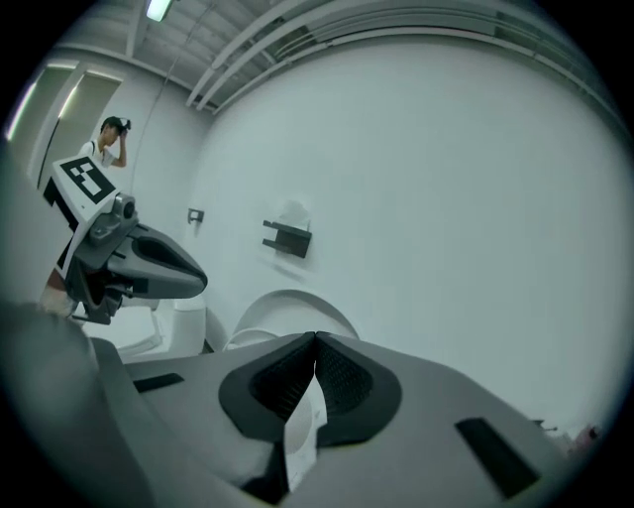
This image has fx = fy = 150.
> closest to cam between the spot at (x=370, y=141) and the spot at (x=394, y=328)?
the spot at (x=394, y=328)
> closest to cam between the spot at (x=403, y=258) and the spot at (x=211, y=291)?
the spot at (x=403, y=258)
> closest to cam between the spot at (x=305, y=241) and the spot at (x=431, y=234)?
the spot at (x=431, y=234)
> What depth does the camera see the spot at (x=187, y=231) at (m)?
1.351 metres
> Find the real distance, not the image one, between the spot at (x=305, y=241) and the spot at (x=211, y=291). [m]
0.898 metres
